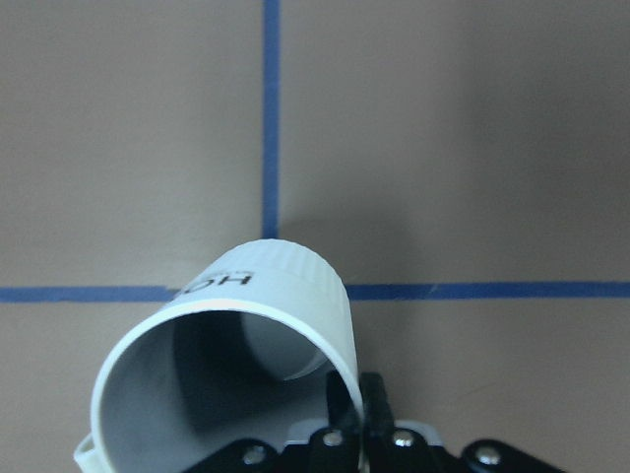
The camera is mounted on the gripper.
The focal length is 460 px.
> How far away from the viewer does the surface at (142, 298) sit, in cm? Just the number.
29.0
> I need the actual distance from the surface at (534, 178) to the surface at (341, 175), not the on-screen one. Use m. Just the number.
0.124
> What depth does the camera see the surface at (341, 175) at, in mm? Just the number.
289
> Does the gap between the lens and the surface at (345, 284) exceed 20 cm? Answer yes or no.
yes
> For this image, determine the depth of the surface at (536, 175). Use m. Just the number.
0.293
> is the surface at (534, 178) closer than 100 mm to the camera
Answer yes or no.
no
